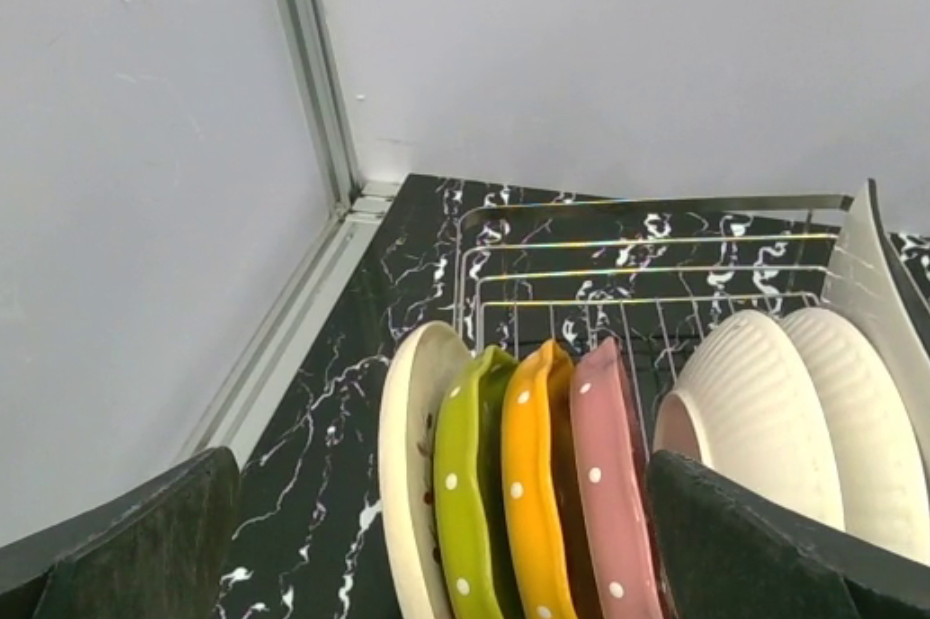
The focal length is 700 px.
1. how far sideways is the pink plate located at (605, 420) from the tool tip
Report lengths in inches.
2.6 to the right
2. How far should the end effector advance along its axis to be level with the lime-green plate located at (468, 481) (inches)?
3.1
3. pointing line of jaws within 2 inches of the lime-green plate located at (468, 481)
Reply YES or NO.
NO
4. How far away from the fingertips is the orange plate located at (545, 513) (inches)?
5.9
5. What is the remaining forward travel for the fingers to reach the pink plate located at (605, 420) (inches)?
4.2
